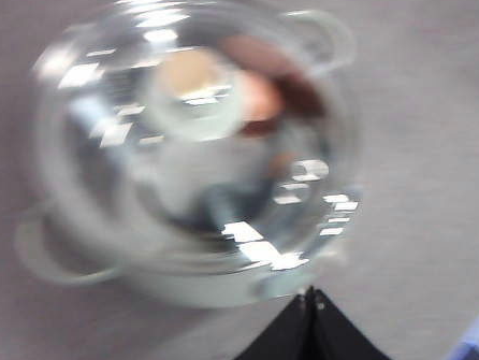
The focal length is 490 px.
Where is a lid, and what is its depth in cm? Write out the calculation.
Pixel: (190, 132)
Endpoints: (35, 138), (352, 125)
Size in pixels = √((352 − 35)² + (138 − 125)²) = 317 px
True size ≈ 23.2 cm
Distance from the camera = focal length × true size ÷ size in pixels = 490 × 23.2 ÷ 317 = 35.9 cm
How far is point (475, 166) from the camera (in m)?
0.539
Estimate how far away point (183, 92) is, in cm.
31.2
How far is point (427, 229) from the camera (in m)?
0.506
